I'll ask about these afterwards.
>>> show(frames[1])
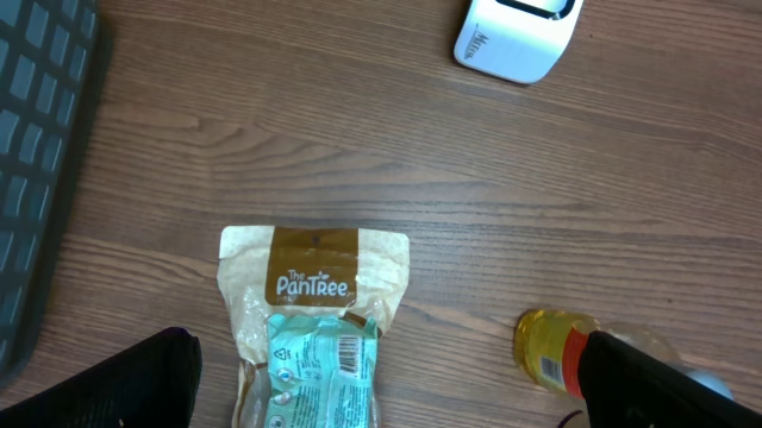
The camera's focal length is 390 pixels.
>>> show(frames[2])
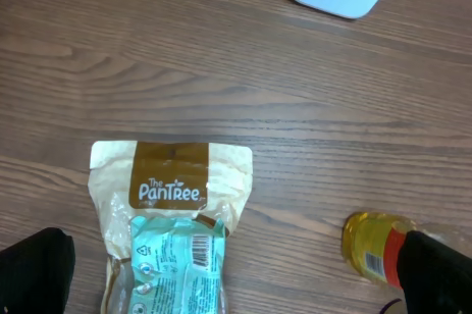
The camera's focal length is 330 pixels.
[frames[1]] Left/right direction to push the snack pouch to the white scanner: right.
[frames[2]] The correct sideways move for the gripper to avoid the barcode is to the right.
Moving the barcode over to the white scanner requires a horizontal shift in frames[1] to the right.
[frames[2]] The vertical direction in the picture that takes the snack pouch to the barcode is down.
